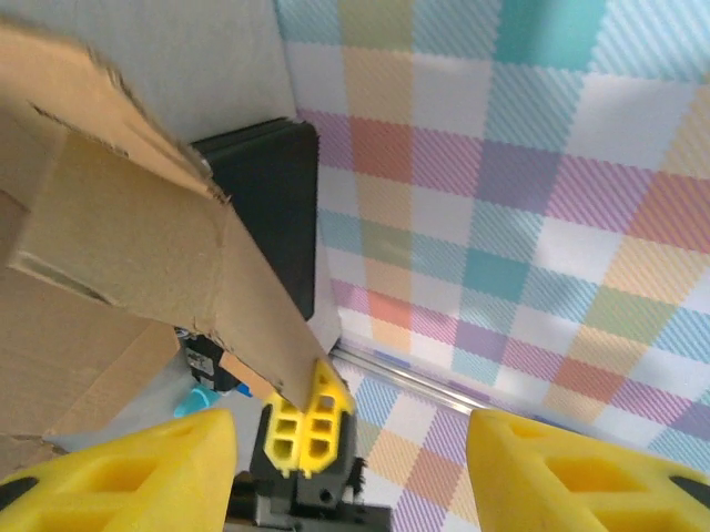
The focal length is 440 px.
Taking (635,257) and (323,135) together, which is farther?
(323,135)

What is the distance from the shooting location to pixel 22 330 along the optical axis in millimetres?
351

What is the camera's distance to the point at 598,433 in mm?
790

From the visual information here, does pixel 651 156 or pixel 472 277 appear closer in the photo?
pixel 651 156

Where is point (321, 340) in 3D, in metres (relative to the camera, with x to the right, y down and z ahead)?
(-0.057, 0.152, 0.901)

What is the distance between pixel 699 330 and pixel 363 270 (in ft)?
1.591

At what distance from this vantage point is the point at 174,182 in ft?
0.432

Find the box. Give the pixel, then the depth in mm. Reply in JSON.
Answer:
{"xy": [111, 255], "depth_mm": 111}

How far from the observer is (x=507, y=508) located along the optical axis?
2.81 inches

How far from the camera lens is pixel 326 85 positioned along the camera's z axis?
1.794ft

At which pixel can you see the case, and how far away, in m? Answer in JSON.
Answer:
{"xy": [272, 188], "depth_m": 0.484}

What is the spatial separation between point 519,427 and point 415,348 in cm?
82.7

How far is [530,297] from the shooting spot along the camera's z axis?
0.634m

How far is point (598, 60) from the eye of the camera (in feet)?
1.277

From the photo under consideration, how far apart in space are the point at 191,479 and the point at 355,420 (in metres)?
0.193

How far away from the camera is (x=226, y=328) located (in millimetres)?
146

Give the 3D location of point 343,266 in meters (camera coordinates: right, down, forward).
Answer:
(-0.010, -0.002, 0.808)

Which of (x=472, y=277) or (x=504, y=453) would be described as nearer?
(x=504, y=453)

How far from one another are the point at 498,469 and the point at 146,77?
0.421m
